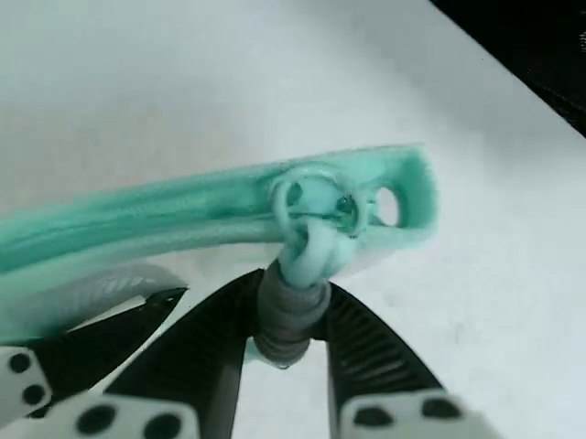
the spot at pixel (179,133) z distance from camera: 32.5cm
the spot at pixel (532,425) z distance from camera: 31.4cm
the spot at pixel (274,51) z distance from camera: 36.2cm
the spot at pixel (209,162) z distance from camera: 32.1cm
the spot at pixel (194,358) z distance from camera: 9.2cm
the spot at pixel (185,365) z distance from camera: 8.9cm
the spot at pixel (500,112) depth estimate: 38.9cm
